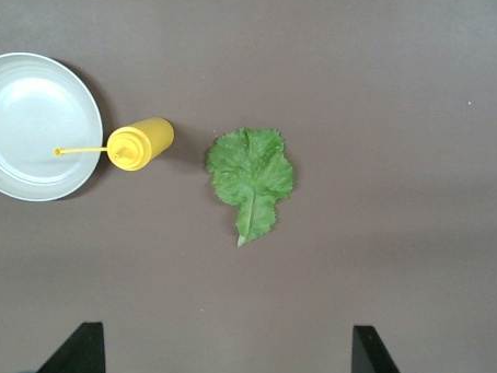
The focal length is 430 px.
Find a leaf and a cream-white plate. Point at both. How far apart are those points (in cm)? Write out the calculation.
Leaf: at (249, 167), depth ~ 58.1 cm
Cream-white plate: at (22, 103), depth ~ 57.2 cm
Gap across the image ~ 32.0 cm
Depth gap = 58.1 - 57.2 = 0.9 cm
Total distance = sqrt(gap across the image**2 + depth gap**2) = sqrt(32.0**2 + 0.9**2) = 32.0 cm
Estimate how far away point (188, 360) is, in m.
0.67
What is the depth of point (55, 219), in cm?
61.5
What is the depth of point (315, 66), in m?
0.57
